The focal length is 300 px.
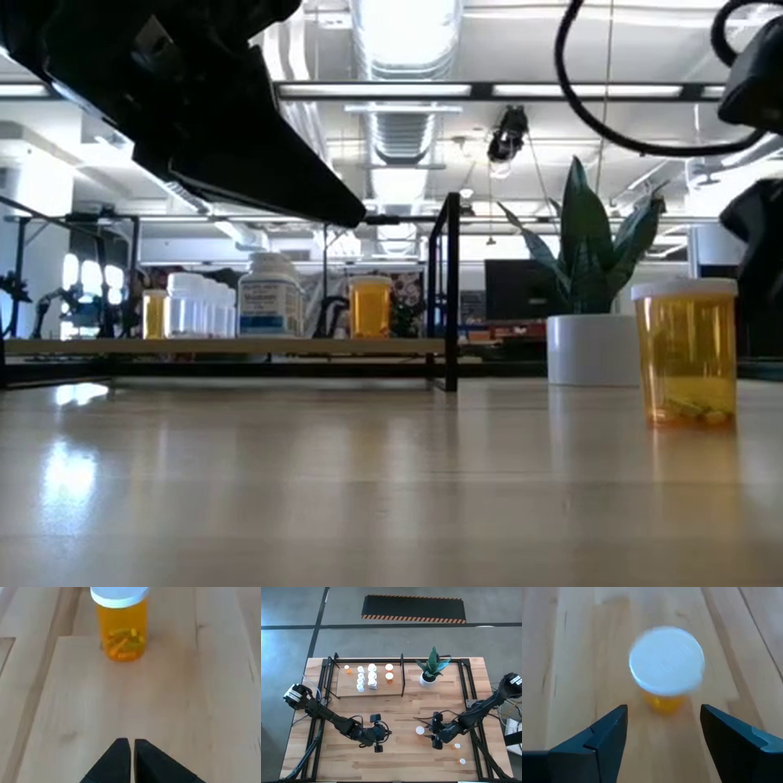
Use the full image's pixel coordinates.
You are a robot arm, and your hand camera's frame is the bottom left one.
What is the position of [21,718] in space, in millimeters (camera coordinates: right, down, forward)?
(-87, 27, 229)

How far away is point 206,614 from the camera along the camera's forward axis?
300 mm

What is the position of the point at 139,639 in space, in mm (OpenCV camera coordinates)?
(7, -37, 252)

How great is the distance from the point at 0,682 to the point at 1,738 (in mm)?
59

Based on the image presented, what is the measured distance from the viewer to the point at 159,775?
0.246 ft

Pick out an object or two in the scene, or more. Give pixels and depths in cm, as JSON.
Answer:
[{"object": "bottle", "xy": [121, 614], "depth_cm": 22.6}]

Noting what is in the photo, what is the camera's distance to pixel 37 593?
338mm

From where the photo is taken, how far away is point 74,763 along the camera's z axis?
0.204m

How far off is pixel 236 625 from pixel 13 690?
21.1 cm

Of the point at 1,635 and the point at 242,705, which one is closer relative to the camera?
the point at 242,705

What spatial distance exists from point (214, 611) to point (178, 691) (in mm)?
107

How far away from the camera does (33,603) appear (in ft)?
1.075

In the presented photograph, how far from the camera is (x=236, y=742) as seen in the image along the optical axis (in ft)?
0.694

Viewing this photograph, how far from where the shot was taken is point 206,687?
243 millimetres

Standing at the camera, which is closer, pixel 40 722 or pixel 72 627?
pixel 40 722

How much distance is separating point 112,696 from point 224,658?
0.102 metres

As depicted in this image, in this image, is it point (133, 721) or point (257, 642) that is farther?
point (257, 642)

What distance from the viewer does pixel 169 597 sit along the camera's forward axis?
32.0 centimetres
